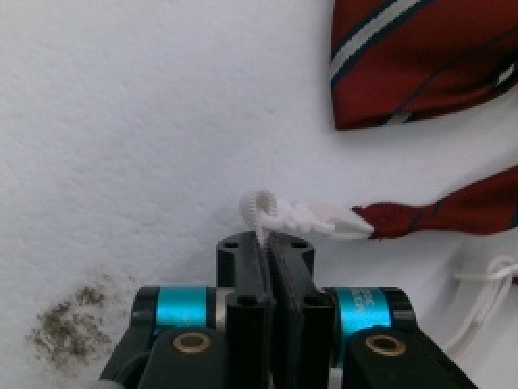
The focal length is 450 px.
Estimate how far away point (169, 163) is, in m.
0.122
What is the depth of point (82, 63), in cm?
12.6
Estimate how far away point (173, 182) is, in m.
0.121
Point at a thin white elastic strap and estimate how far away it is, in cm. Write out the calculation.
Location: (483, 283)
Edges: (458, 283), (493, 313)
Size in the image = sqrt((493 - 458)^2 + (313 - 283)^2) = 46 px
True size ≈ 1.2 cm
Depth = focal length * true size / size in the image = 450 * 1.2 / 46 = 11.7 cm
